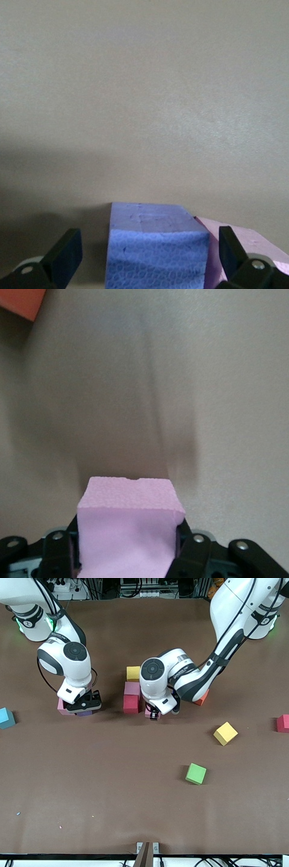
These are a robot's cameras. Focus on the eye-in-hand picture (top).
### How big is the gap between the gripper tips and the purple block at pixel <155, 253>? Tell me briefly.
Measured at the fingertips, my distance to the purple block at pixel <155, 253> is 3.2 cm.

